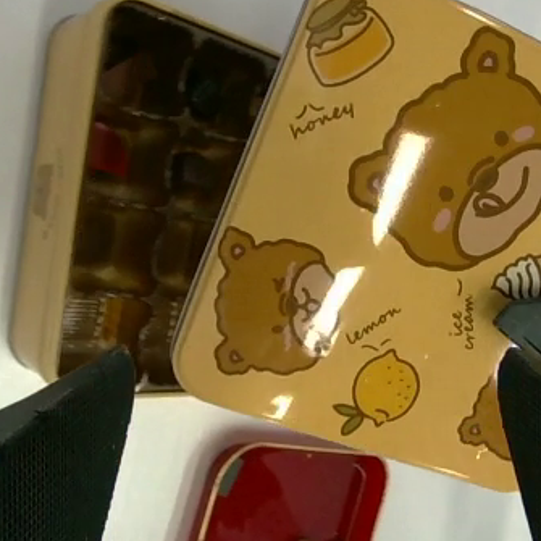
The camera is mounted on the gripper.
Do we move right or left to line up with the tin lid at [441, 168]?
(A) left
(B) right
B
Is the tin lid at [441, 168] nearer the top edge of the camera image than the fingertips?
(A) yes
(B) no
A
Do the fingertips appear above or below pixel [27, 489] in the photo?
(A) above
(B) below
A
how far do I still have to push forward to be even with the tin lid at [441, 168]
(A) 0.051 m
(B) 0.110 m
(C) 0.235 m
B
